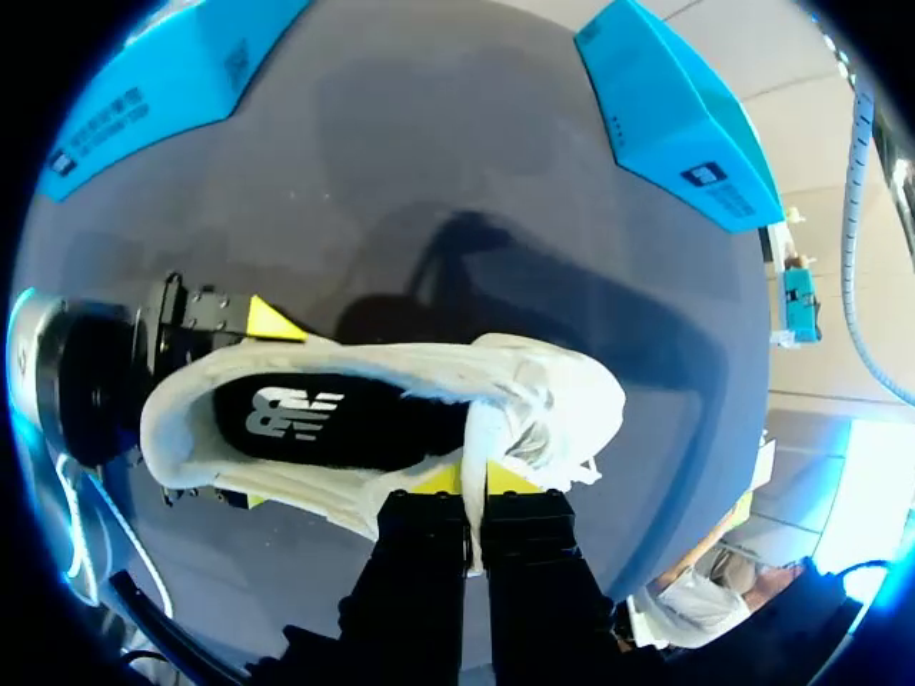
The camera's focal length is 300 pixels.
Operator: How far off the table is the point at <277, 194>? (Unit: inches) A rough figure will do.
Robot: roughly 0 in
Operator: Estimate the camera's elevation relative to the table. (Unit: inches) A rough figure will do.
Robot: roughly 8 in
